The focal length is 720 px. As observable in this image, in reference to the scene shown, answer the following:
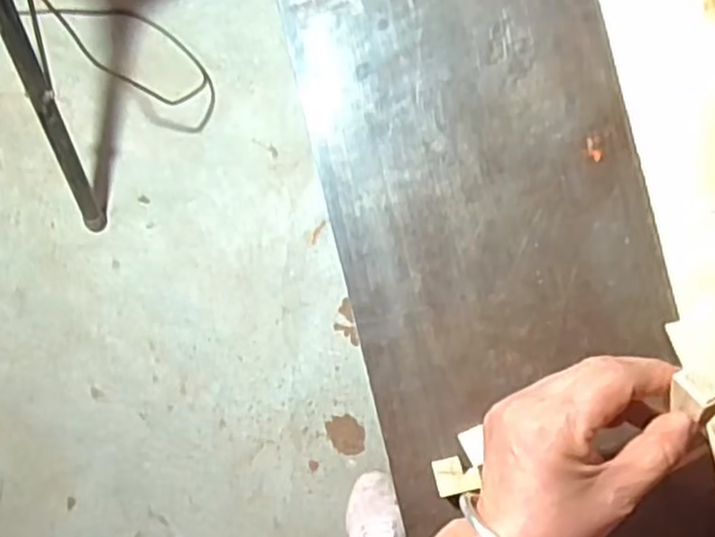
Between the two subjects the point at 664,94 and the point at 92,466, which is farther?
the point at 92,466

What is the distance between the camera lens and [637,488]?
1.193ft

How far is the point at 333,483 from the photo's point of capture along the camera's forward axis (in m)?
1.260

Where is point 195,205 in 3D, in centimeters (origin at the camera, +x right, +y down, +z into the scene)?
(-30.3, -11.1, 133.1)

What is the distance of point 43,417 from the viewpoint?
4.285 ft

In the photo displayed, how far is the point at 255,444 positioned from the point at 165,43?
2.443ft

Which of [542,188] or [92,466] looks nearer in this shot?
[542,188]

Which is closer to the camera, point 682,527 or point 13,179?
point 682,527

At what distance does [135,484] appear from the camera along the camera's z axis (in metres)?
1.290

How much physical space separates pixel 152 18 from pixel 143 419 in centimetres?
73.1

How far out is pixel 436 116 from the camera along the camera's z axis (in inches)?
20.87

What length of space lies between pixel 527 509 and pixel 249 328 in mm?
980

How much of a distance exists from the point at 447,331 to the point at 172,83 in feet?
3.234

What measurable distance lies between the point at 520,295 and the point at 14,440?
114.1 centimetres

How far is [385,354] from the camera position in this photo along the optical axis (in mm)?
518

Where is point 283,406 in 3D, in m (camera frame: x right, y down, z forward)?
(-0.138, 0.253, 1.283)

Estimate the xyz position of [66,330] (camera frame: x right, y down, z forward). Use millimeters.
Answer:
(-554, 119, 1316)

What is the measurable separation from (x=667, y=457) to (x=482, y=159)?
24.2 centimetres

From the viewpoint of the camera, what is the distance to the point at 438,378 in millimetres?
516

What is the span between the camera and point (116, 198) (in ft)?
4.405

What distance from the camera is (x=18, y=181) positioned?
134.3 cm
